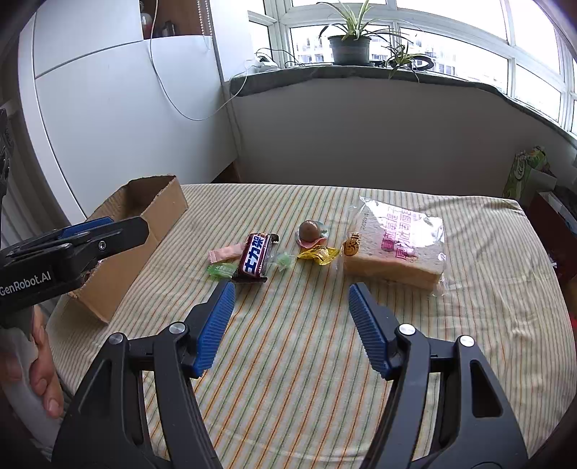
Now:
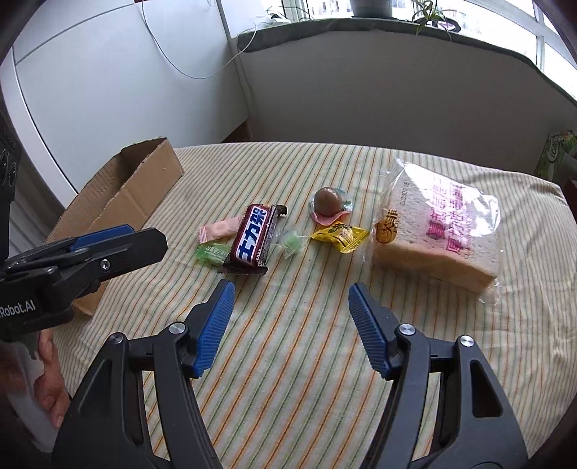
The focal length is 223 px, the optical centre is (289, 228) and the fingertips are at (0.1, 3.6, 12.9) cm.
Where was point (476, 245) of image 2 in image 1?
[422, 253]
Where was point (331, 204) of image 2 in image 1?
[312, 233]
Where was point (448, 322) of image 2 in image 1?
[405, 312]
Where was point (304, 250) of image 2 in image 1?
[293, 266]
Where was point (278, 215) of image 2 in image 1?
[272, 241]
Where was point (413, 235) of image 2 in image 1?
[372, 250]
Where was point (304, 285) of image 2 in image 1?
[294, 290]
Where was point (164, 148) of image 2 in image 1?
[174, 185]
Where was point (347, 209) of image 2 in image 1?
[324, 236]
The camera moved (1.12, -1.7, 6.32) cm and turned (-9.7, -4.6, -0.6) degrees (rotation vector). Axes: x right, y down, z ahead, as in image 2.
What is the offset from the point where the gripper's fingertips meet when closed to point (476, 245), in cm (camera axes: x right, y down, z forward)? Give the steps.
Match in image 1: (422, 253)
Lens distortion: too large to triangulate
Depth ~ 11.4 cm
Right of the camera ~ 13.0 cm
Down from the camera ~ 1.2 cm
From the fingertips = (right, down, depth) - fingertips = (13.0, 1.2, 11.4) - (0.1, 3.6, 12.9) = (12.9, -2.4, -1.5) cm
If I closed now, would that point be between the fingertips? no
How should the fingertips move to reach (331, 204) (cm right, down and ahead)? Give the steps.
Match in image 1: (312, 233)
Lens distortion: too large to triangulate
Depth ~ 19.2 cm
Right of the camera = (x - centre x) * depth / focal length = (331 - 289) * 19.2 / 223 = 3.6 cm
Down from the camera = (y - centre y) * depth / focal length = (204 - 228) * 19.2 / 223 = -2.1 cm
From the fingertips = (right, down, depth) - fingertips = (3.6, -2.1, 19.2) - (0.1, 3.6, 12.9) = (3.5, -5.7, 6.3) cm
If I closed now, would that point be between the fingertips? no
